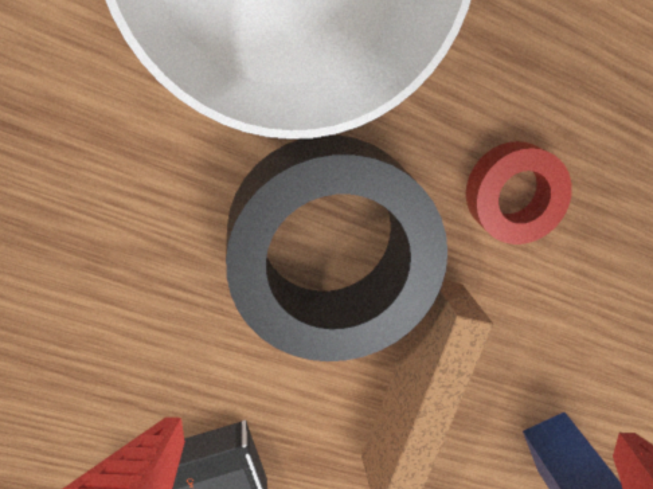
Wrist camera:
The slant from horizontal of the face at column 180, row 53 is 75°.
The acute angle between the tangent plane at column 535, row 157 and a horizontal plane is 1°.
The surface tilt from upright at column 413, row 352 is 0°.
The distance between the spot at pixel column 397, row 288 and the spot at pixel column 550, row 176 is 4.3 inches.
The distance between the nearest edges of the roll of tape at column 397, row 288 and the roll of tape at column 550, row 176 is 1.1 inches.
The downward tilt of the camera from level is 67°.
